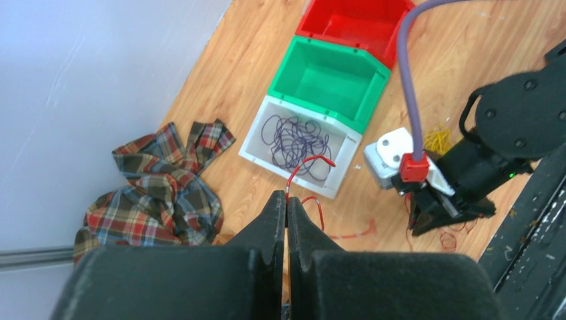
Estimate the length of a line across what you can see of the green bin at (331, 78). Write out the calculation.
Actual size: about 18.3 cm
Edges: (283, 58), (379, 99)
Size in pixels = sqrt((379 - 283)^2 + (99 - 58)^2) = 104 px
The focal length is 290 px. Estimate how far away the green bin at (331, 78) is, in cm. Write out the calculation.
Depth = focal length * actual size / size in pixels = 290 * 18.3 / 104 = 51.0 cm
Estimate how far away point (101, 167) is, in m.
0.647
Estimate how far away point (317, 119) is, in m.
0.479
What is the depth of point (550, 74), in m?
0.177
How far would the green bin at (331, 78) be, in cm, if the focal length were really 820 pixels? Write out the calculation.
Depth = focal length * actual size / size in pixels = 820 * 18.3 / 104 = 144.3 cm
